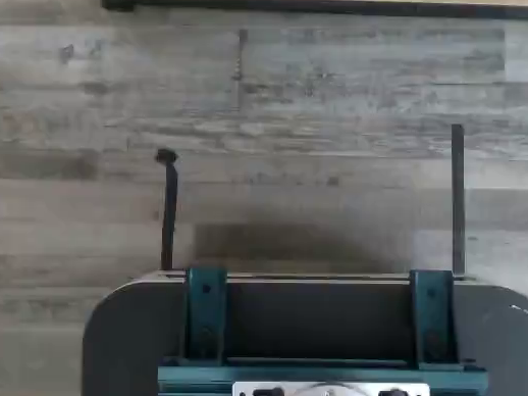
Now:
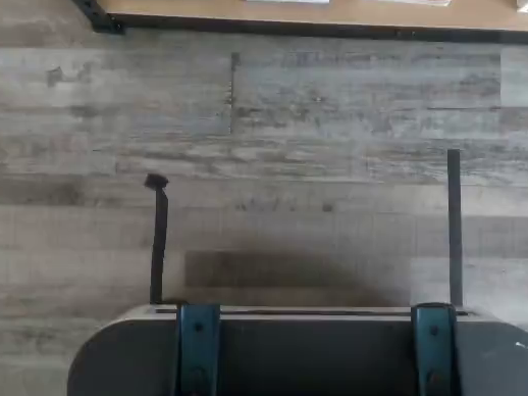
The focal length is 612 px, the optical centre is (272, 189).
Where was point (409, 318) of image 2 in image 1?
[408, 282]
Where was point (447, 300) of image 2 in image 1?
[449, 269]
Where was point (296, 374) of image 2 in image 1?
[299, 334]
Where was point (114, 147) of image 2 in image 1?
[125, 123]
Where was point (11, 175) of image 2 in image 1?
[26, 149]
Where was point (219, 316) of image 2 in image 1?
[226, 280]
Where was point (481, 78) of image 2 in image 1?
[485, 53]
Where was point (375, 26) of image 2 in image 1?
[380, 1]
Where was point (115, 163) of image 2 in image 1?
[126, 139]
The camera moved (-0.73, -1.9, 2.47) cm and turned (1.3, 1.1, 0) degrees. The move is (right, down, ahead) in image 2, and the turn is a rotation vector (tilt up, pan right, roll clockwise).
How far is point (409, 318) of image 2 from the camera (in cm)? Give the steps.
In image 1: (408, 282)
Lens distortion: small
Corrected for the turn = (408, 282) rotated by (-1.3, -1.1, 0) degrees = (396, 296)
Parallax in y = 296 - 318 = -22 px
Pixels from centre = 296 - 189 = 107 px
Depth = (focal length · move down - pixels from centre · move ahead) / parallax = (612 · (-1.9) - 107 · 2.47) / (-22) = (-1162.8 - 264.29) / (-22) = -1427.09 / (-22) = 64.9 cm
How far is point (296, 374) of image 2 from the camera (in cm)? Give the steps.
In image 1: (299, 334)
Lens distortion: small
Corrected for the turn = (299, 334) rotated by (-1.3, -1.1, 0) degrees = (287, 349)
Parallax in y = 349 - 374 = -25 px
Pixels from centre = 349 - 189 = 160 px
Depth = (focal length · move down - pixels from centre · move ahead) / parallax = (612 · (-1.9) - 160 · 2.47) / (-25) = (-1162.8 - 395.2) / (-25) = -1558 / (-25) = 62.3 cm
